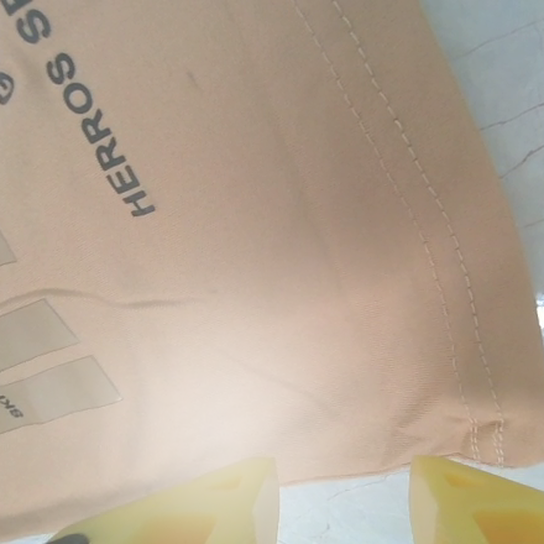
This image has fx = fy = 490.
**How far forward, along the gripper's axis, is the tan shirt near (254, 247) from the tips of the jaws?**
Around 36 millimeters

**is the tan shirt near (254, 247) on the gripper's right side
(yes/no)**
No

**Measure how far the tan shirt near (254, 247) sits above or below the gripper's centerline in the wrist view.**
34 millimeters up

